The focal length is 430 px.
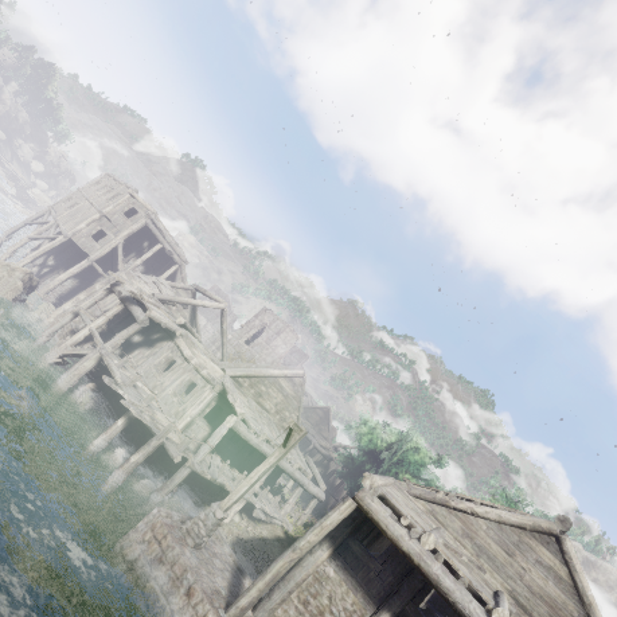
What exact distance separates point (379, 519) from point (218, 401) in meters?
10.8

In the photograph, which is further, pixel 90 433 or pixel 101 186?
pixel 101 186

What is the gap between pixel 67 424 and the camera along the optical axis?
1761cm

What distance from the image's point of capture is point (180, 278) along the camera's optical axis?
39.9 metres

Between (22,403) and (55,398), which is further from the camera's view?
(55,398)

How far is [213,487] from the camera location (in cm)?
2227

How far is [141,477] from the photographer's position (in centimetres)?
1816

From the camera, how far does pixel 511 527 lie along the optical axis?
12.7 meters

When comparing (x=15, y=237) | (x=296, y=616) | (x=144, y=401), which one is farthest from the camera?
(x=15, y=237)

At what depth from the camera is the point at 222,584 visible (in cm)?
1287

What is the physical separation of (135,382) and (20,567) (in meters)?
10.00

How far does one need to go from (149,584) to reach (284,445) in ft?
16.9

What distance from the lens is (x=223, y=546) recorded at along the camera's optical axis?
15.5m

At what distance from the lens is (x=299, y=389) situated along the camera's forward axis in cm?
2442

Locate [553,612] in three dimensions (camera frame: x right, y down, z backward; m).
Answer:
(6.87, 8.53, -11.50)

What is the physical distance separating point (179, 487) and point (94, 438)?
4371 mm

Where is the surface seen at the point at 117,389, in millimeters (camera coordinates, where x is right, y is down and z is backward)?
(-7884, 3398, -18448)

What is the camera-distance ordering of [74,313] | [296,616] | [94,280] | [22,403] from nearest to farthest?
[296,616] < [22,403] < [74,313] < [94,280]

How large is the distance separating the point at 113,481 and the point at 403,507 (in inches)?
403

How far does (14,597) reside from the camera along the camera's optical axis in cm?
872

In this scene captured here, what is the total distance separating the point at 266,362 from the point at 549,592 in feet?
103

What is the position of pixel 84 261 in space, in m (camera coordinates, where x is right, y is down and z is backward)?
(-16.41, -3.40, -32.92)

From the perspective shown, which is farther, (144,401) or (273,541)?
(273,541)
